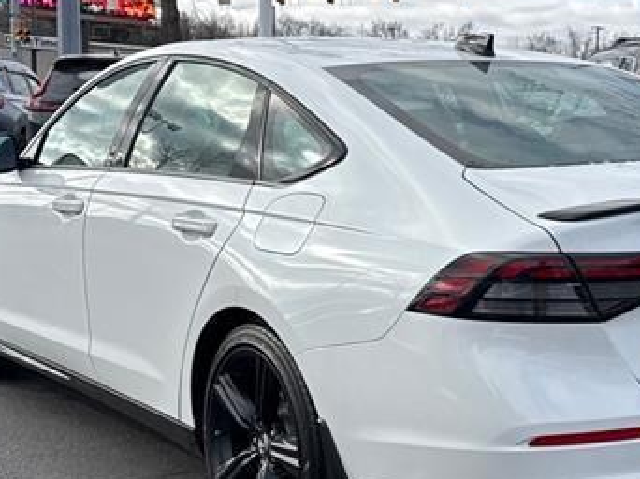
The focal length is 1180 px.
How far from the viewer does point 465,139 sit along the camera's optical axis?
11.2ft

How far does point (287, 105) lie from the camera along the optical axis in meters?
3.74

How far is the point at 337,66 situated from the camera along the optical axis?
386 centimetres

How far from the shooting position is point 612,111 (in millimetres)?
3880

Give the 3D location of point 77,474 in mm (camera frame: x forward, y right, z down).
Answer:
(4608, -932, 908)

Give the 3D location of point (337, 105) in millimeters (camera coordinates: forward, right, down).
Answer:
(3562, 55, -399)

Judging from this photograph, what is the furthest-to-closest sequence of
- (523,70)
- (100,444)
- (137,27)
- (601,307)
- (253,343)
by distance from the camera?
(137,27) > (100,444) > (523,70) > (253,343) > (601,307)

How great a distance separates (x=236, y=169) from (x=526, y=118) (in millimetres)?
941

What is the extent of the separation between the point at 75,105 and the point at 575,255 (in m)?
2.93

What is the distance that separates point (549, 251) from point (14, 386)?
3.83m

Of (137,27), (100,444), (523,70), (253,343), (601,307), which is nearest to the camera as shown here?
(601,307)

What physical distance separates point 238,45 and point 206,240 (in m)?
0.83

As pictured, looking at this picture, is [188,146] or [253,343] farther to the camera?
[188,146]

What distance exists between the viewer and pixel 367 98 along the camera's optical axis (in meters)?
3.59

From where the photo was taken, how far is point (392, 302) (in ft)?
9.82

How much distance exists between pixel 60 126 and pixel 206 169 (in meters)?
1.41

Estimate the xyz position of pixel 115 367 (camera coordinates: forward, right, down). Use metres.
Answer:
(4.35, -0.74, 0.47)

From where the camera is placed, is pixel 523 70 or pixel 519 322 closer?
pixel 519 322

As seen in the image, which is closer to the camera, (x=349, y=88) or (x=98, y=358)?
(x=349, y=88)

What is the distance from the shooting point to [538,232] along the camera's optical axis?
282 cm

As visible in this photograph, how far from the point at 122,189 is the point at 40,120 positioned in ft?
35.8

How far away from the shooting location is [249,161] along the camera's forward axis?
12.5 feet

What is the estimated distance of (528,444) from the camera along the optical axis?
2.77 meters
